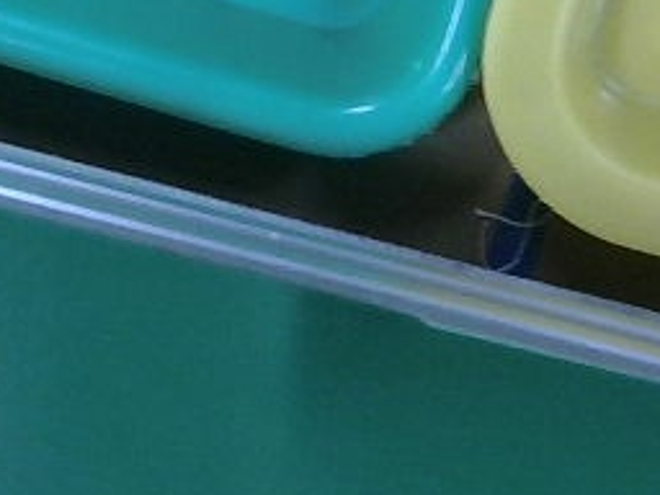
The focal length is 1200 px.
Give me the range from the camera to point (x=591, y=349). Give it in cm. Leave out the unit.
18.8
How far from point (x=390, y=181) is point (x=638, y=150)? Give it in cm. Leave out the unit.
5.3
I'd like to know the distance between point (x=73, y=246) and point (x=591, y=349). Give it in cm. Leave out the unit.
8.2
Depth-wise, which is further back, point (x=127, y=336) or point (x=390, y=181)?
point (x=390, y=181)
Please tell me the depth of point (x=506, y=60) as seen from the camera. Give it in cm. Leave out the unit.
21.7
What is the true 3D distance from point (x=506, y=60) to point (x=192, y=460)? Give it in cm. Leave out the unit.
8.9
